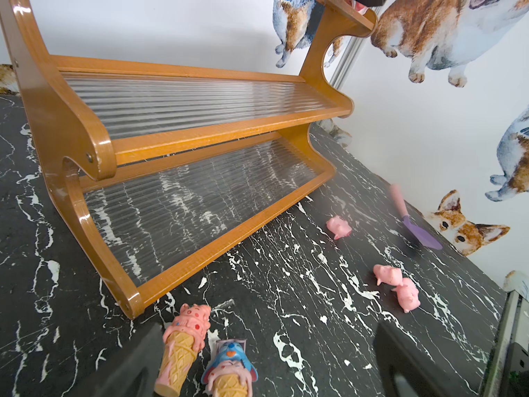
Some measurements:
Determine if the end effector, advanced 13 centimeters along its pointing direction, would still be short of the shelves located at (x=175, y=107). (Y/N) Y.
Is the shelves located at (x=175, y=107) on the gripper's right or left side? Left.
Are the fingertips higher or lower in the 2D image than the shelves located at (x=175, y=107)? Lower.
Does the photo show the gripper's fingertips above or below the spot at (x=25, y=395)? Above.
